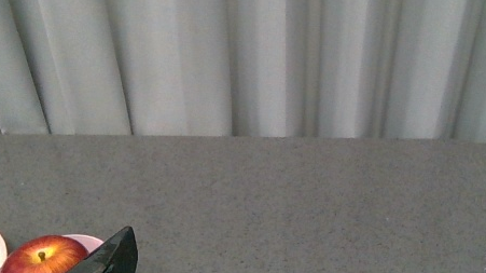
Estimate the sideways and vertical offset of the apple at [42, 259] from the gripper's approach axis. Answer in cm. left 20.7 / down 20.7
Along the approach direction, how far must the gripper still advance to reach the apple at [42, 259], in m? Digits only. 0.194
